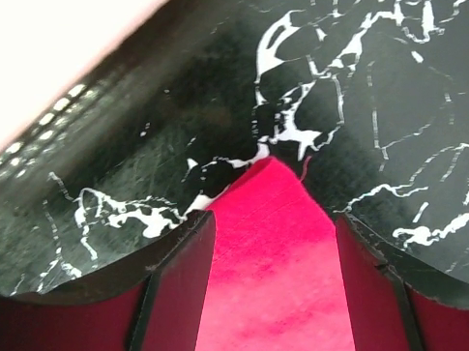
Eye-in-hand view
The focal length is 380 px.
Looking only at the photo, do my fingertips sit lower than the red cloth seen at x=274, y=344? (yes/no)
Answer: No
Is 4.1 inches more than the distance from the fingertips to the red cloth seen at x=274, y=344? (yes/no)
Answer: Yes
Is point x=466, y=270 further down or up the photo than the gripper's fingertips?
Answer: Down
